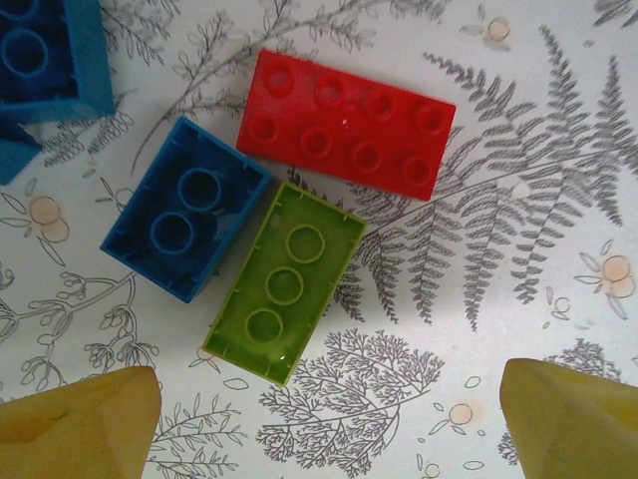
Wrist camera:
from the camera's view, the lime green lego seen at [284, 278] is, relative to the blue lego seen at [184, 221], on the right.
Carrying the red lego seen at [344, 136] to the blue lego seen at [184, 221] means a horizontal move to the left in the frame.
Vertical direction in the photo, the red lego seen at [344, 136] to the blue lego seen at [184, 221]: down.
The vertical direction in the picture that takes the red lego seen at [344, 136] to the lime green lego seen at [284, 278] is down.
